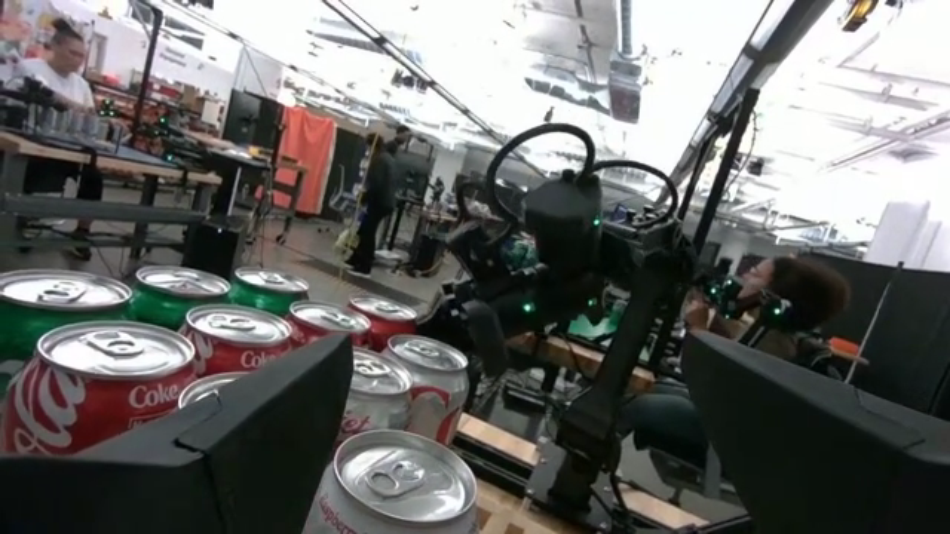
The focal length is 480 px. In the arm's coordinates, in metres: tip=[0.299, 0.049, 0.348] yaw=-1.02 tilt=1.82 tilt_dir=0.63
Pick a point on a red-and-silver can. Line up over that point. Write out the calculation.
Red-and-silver can: at (104, 378)
Going straight down, the gripper lands: below the picture
Offset right in the picture ≈ -0.135 m
Offset up in the picture ≈ 0.067 m
Picture right, in the arm's axes = (cos(yaw), sin(yaw)) = (cos(-1.02), sin(-1.02)) = (0.523, -0.852)
Picture up, in the arm's axes = (-sin(yaw), cos(yaw)) = (0.852, 0.523)
Move = offset right × picture right + offset up × picture up = -0.135 × (0.523, -0.852) + 0.067 × (0.852, 0.523) = (-0.014, 0.150) m
New position = tip + move = (0.299, 0.049) + (-0.014, 0.150) = (0.285, 0.199) m
Length of the move = √((-0.014)² + 0.150²) = 0.151 m
Lined up before moving (within 0.02 m)? 0.151 ≥ 0.02, so no
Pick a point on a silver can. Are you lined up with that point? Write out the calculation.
Silver can: at (397, 484)
Going straight down, the gripper lands: below the picture
Offset right in the picture ≈ -0.017 m
Offset up in the picture ≈ 0.054 m
Picture right, in the arm's axes = (cos(yaw), sin(yaw)) = (cos(-1.02), sin(-1.02)) = (0.523, -0.852)
Picture up, in the arm's axes = (-sin(yaw), cos(yaw)) = (0.852, 0.523)
Move = offset right × picture right + offset up × picture up = -0.017 × (0.523, -0.852) + 0.054 × (0.852, 0.523) = (0.037, 0.043) m
New position = tip + move = (0.299, 0.049) + (0.037, 0.043) = (0.336, 0.092) m
Length of the move = √(0.037² + 0.043²) = 0.057 m
Lined up (within 0.02 m)? 0.057 ≥ 0.02, so no
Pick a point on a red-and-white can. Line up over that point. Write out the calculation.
Red-and-white can: at (437, 364)
Going straight down, the gripper lands: below the picture
Offset right in the picture ≈ -0.017 m
Offset up in the picture ≈ 0.185 m
Picture right, in the arm's axes = (cos(yaw), sin(yaw)) = (cos(-1.02), sin(-1.02)) = (0.523, -0.852)
Picture up, in the arm's axes = (-sin(yaw), cos(yaw)) = (0.852, 0.523)
Move = offset right × picture right + offset up × picture up = -0.017 × (0.523, -0.852) + 0.185 × (0.852, 0.523) = (0.149, 0.111) m
New position = tip + move = (0.299, 0.049) + (0.149, 0.111) = (0.448, 0.160) m
Length of the move = √(0.149² + 0.111²) = 0.186 m
Lined up before moving (within 0.02 m)? 0.186 ≥ 0.02, so no
